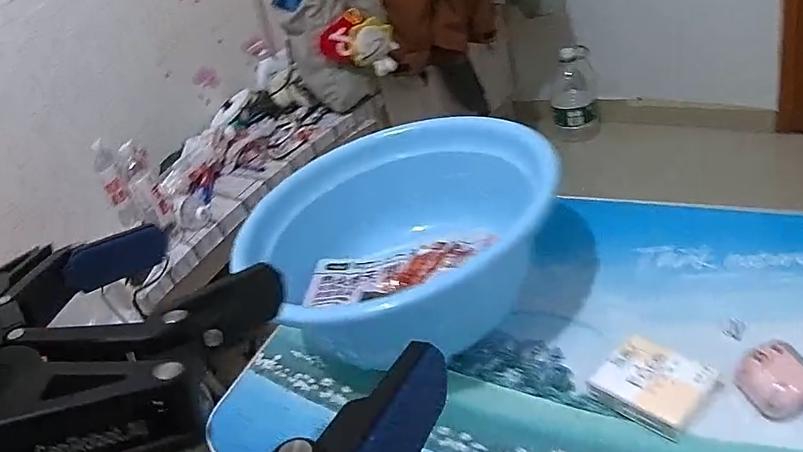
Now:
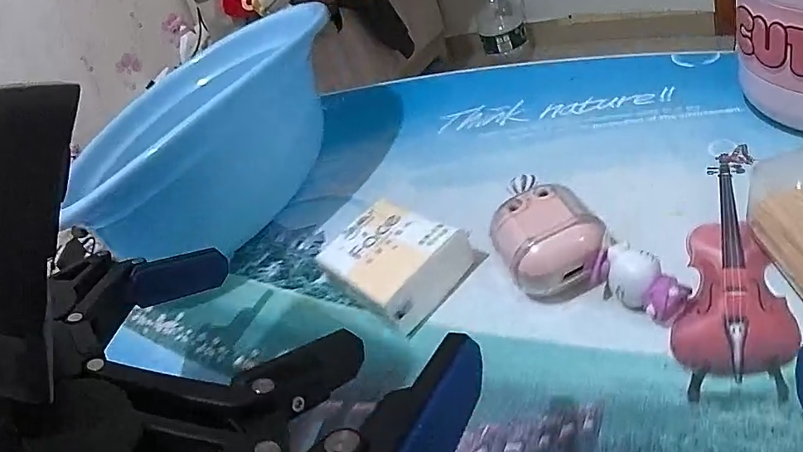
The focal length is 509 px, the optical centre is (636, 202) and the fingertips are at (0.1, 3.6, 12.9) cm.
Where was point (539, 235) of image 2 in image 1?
[785, 380]
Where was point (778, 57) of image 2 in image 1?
out of view
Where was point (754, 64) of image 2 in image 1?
out of view
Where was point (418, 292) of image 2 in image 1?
[692, 414]
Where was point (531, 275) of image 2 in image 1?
[776, 406]
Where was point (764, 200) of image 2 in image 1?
out of view
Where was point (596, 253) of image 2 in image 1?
out of view
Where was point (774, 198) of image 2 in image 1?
out of view
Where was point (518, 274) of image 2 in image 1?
[767, 404]
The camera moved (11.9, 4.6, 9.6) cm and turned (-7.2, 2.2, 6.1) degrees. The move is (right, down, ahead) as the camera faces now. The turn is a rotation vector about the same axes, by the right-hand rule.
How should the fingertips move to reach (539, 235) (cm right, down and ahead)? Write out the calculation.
Same point in image 1: (785, 380)
Lens distortion: too large to triangulate
Depth by eye ≈ 18.7 cm
Right of the camera = (x - centre x) · depth / focal length = (539 - 636) · 18.7 / 509 = -3.6 cm
Down from the camera = (y - centre y) · depth / focal length = (235 - 202) · 18.7 / 509 = 1.2 cm
Offset = (right, down, depth) - fingertips = (-3.6, 1.2, 18.7) - (0.1, 3.6, 12.9) = (-3.7, -2.4, 5.8) cm
Between the fingers? no
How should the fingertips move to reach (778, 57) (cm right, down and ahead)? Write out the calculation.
Same point in image 1: out of view, so can't triangulate
Depth by eye ≈ 23.7 cm
Right of the camera ≈ 7.0 cm
Down from the camera ≈ -7.2 cm
Offset = (right, down, depth) - fingertips = (7.0, -7.2, 23.7) - (0.1, 3.6, 12.9) = (6.9, -10.8, 10.8) cm
Between the fingers? no
